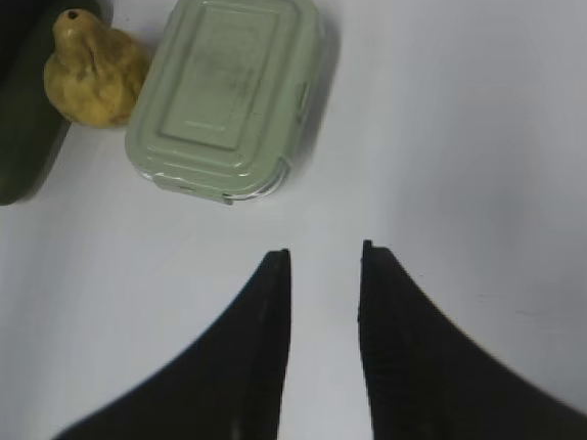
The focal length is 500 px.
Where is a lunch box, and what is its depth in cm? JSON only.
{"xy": [226, 89], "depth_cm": 31.0}
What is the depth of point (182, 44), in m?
0.324
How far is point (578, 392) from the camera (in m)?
0.279
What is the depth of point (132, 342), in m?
0.328
